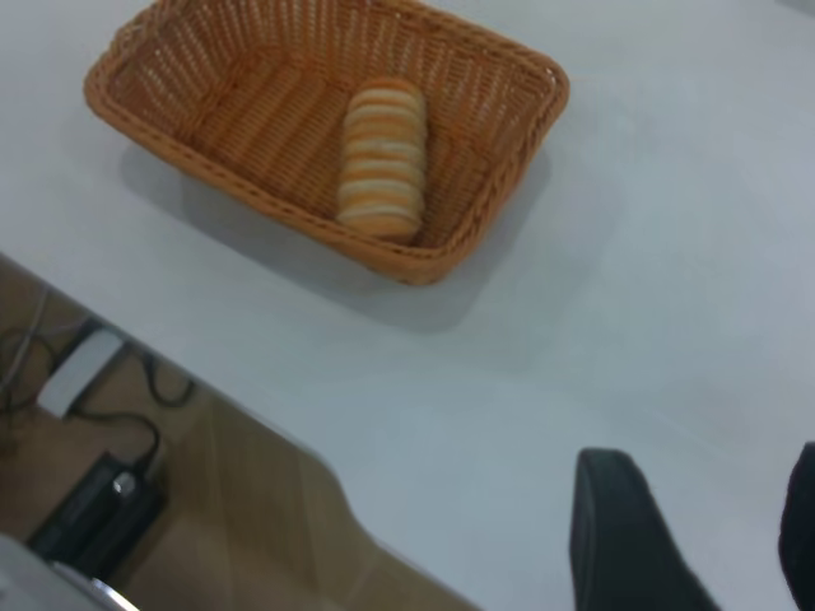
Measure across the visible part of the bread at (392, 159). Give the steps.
Physical size ≈ 6.0 cm
Edges: (342, 157), (426, 161)
Apparent size = √((426 − 342)² + (161 − 157)²) = 84 px
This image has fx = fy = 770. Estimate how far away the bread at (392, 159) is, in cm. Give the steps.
Depth = focal length × physical size / apparent size = 770 × 6.0 / 84 = 55.0 cm
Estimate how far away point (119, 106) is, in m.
0.518
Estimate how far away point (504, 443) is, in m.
0.511
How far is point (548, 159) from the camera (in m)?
0.617
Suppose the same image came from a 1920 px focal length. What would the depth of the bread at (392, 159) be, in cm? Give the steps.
Depth = focal length × physical size / apparent size = 1920 × 6.0 / 84 = 137.1 cm
